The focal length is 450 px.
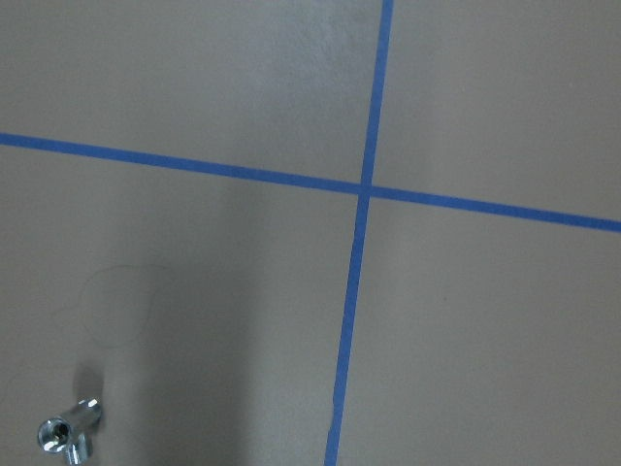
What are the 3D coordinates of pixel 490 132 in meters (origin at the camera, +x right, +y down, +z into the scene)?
(0.163, -0.090, 0.406)

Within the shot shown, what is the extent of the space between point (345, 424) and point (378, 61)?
0.32 meters

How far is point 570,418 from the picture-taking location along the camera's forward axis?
1.269ft

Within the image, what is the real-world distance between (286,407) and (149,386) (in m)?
0.12

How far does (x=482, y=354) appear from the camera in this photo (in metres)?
0.39

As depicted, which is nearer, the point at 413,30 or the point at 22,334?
the point at 22,334

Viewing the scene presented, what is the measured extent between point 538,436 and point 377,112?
0.32 metres

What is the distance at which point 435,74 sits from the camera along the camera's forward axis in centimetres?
40.8

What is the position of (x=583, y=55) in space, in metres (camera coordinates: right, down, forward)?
(0.254, -0.164, 0.415)

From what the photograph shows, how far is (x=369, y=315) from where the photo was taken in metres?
0.39

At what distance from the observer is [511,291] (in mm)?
394

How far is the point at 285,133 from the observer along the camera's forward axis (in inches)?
15.68

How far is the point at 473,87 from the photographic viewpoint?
16.08 inches

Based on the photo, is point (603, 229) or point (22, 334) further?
point (603, 229)

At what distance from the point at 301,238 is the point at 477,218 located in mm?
158

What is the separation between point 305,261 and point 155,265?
0.420 ft

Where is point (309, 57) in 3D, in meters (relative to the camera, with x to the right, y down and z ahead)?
(-0.002, -0.157, 0.405)

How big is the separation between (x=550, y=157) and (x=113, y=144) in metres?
0.39

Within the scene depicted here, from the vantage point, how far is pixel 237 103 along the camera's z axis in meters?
0.40

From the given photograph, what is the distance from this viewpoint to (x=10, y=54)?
0.39 meters
